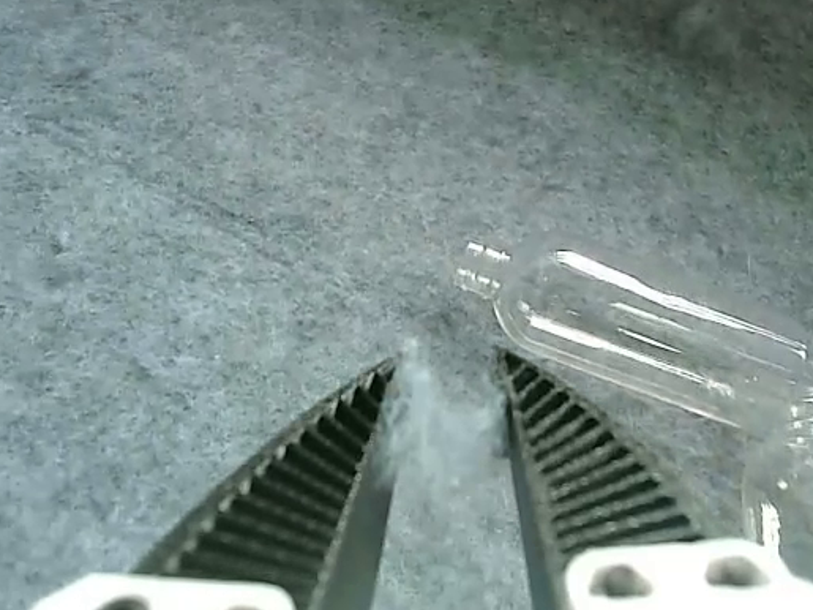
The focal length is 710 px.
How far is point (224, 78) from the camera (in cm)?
28.0
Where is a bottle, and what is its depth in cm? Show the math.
Location: (625, 327)
Opposite edges: (463, 255), (799, 393)
Size in pixels = sqrt((799 - 463)^2 + (393 - 255)^2) = 363 px
True size ≈ 13.3 cm
Depth = focal length * true size / size in pixels = 710 * 13.3 / 363 = 26.0 cm
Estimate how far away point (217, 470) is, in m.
0.204
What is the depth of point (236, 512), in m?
0.089
